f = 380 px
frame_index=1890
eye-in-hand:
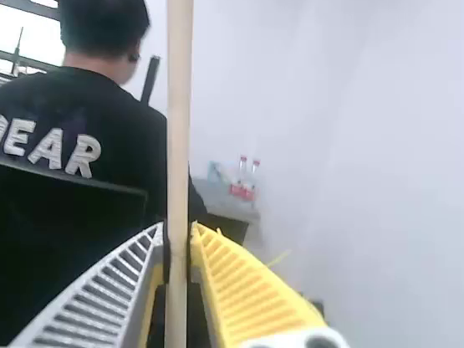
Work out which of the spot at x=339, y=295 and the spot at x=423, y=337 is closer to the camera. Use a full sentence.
The spot at x=339, y=295 and the spot at x=423, y=337 differ in depth, and the closer of them is the spot at x=423, y=337.

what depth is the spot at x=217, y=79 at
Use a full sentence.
In this image, the depth of the spot at x=217, y=79 is roughly 270 cm.

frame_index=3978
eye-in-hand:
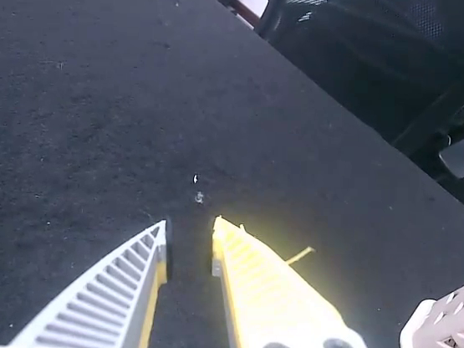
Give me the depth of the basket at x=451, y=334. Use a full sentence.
The basket at x=451, y=334 appears at a camera distance of 24 cm.

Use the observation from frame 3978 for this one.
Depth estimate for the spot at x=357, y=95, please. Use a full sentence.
The spot at x=357, y=95 has a depth from the camera of 71 cm.

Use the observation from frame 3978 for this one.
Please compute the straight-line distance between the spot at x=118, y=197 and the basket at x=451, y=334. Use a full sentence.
The distance separating the spot at x=118, y=197 and the basket at x=451, y=334 is roughly 22 cm.

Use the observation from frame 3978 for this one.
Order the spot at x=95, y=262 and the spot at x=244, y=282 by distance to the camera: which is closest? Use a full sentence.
Of the spot at x=244, y=282 and the spot at x=95, y=262, the one nearer the lens is the spot at x=244, y=282.

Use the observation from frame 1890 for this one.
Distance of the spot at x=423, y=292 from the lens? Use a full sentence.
From where the picture was taken, the spot at x=423, y=292 is about 160 cm away.

